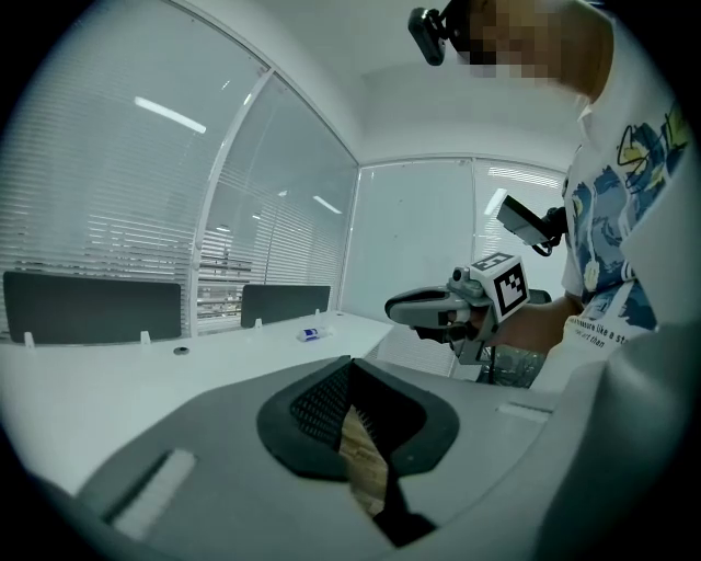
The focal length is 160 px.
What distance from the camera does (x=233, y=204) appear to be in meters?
0.689

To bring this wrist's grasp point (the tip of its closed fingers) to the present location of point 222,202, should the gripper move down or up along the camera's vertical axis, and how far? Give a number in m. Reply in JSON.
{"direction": "up", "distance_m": 0.412}

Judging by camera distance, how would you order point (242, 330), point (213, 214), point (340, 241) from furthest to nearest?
1. point (340, 241)
2. point (242, 330)
3. point (213, 214)

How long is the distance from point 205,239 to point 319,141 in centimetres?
111.5

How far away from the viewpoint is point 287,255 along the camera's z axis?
1037 millimetres

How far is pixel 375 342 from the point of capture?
94.4 centimetres

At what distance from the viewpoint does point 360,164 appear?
1617 mm

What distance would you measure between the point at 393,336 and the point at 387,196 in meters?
1.317

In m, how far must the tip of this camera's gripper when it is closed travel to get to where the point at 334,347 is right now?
0.763

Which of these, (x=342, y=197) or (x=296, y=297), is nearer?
(x=296, y=297)

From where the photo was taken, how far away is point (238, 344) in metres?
0.630

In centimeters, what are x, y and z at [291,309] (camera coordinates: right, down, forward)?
(-39.1, 22.4, 108.3)

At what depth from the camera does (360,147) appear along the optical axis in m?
1.594

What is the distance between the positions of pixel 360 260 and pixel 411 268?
484mm

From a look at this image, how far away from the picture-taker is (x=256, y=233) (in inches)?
32.65

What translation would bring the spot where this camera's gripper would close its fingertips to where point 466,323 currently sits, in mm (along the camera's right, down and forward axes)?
(143, 8, 74)

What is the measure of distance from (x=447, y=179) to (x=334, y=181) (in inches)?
39.95

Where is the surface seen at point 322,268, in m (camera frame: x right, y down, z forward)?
(-0.223, -0.065, 1.366)

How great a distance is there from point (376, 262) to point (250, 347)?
3.949 feet

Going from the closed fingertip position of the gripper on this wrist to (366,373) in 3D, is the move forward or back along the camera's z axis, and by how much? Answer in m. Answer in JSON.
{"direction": "back", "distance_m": 0.023}

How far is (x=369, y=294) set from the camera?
60.26 inches

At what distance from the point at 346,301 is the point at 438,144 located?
1856 millimetres

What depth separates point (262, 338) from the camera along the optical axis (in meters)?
0.751

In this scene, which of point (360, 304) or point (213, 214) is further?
point (360, 304)

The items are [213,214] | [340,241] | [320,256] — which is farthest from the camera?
[340,241]

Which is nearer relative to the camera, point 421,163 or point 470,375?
point 470,375

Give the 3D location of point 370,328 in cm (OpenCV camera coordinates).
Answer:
(16.3, 39.1, 121.7)
